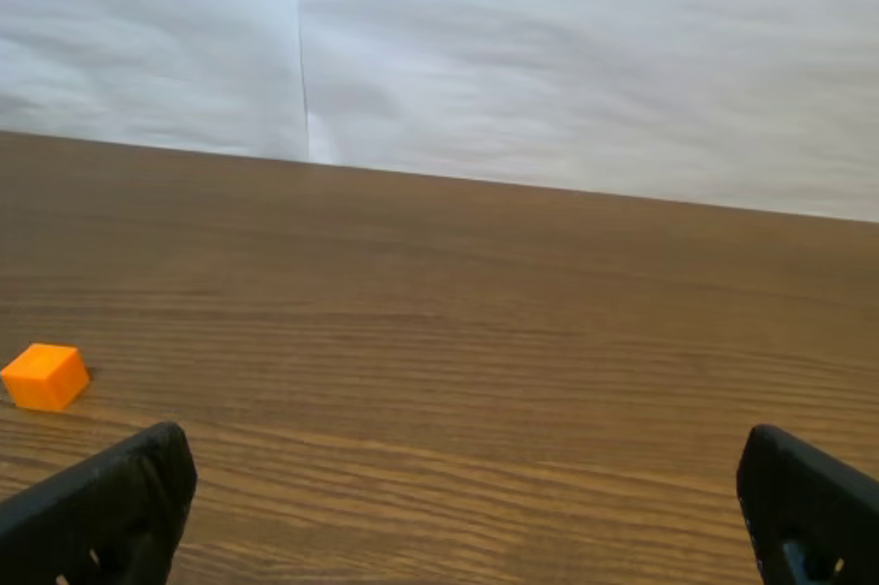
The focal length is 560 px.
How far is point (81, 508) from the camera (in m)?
0.07
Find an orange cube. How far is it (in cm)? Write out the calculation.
Location: (47, 379)
Edge pixels: (24, 352), (69, 402)
Size in pixels = √((69 - 24)² + (402 - 352)²) = 67 px
True size ≈ 3.7 cm
Depth = focal length · true size / size in pixels = 560 · 3.7 / 67 = 30.9 cm
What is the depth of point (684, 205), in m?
0.62
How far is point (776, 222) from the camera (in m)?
0.60
